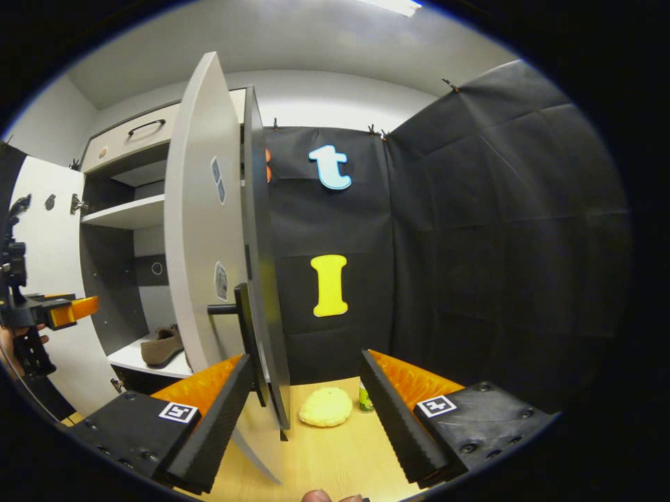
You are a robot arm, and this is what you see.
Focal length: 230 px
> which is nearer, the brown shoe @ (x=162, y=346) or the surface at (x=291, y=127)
The brown shoe @ (x=162, y=346).
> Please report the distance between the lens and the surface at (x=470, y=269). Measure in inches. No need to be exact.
27 inches.
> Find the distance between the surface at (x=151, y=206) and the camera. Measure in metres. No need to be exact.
0.35 metres.
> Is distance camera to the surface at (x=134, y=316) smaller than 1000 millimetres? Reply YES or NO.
YES.
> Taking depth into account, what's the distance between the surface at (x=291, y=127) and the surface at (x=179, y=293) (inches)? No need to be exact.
47 inches.
